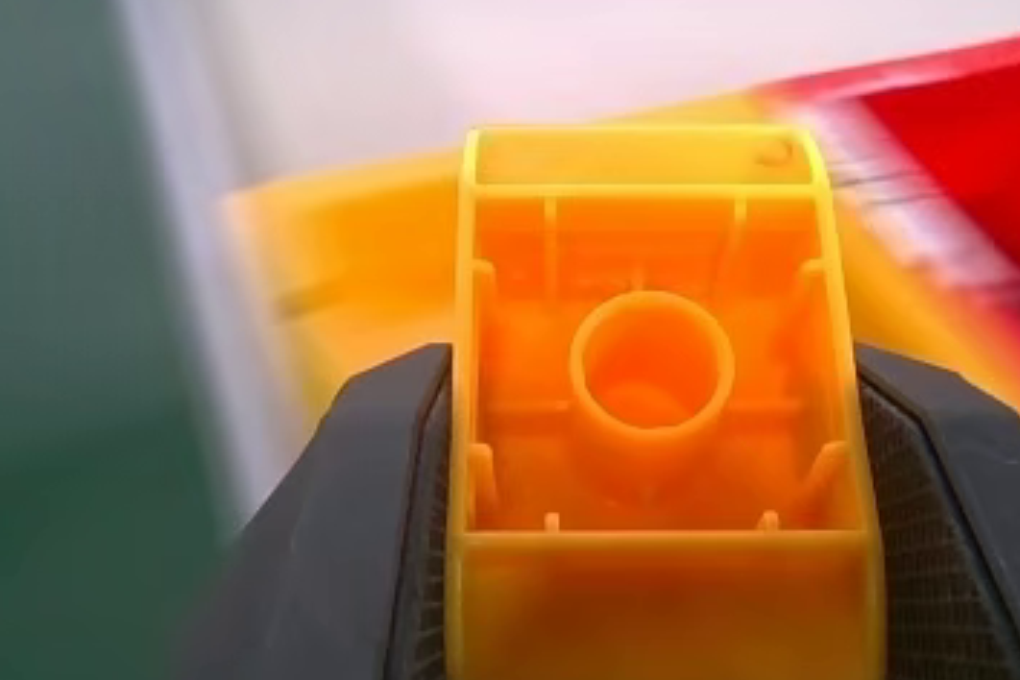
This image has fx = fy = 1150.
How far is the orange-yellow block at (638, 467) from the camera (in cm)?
8.1
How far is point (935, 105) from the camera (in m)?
0.273
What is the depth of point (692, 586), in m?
0.075
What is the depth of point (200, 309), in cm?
20.4
